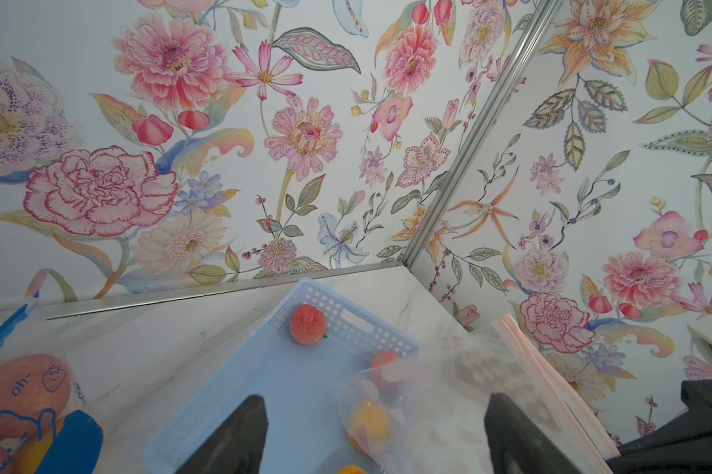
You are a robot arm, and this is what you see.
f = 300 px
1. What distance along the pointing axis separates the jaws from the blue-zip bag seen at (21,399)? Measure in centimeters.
Something like 11.2 cm.
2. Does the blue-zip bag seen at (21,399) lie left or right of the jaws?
From what I can see, left.
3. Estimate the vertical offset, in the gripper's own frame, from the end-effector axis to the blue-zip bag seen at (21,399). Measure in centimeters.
Move the gripper 14.2 cm down.
